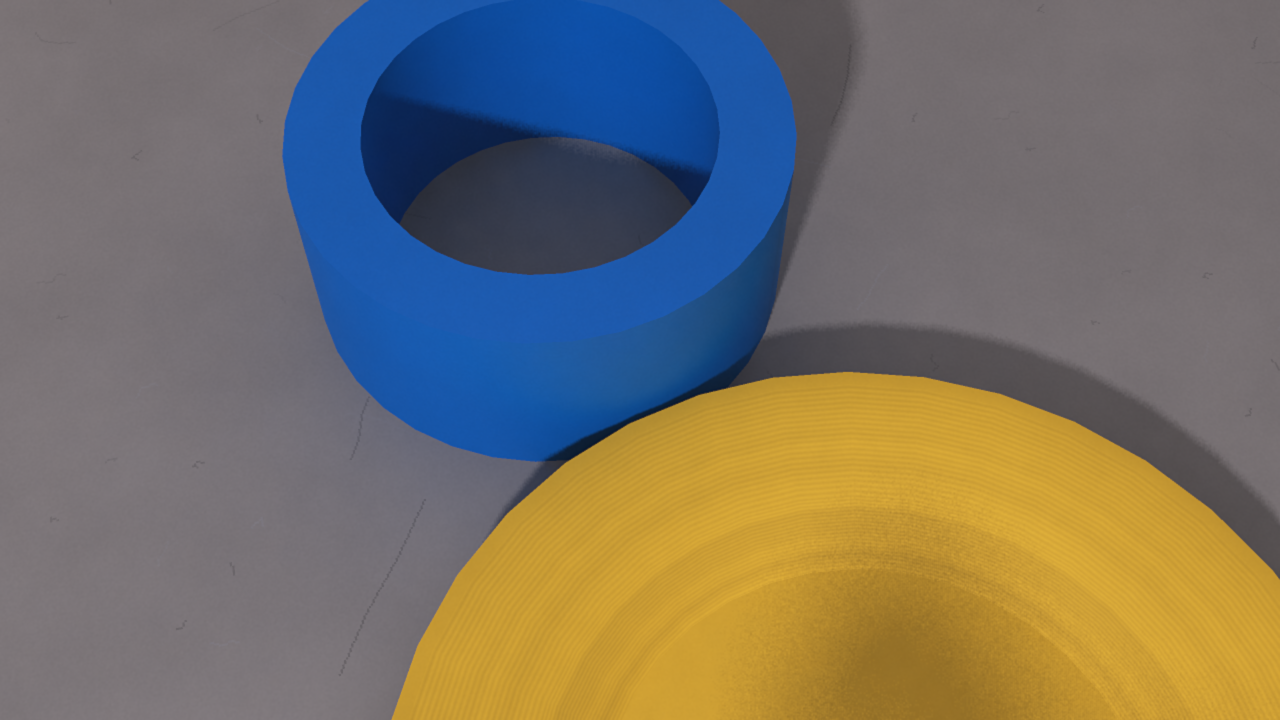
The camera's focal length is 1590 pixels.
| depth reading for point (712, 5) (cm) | 35.5 |
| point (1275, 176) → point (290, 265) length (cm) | 24.2 |
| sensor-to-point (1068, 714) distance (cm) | 31.4 |
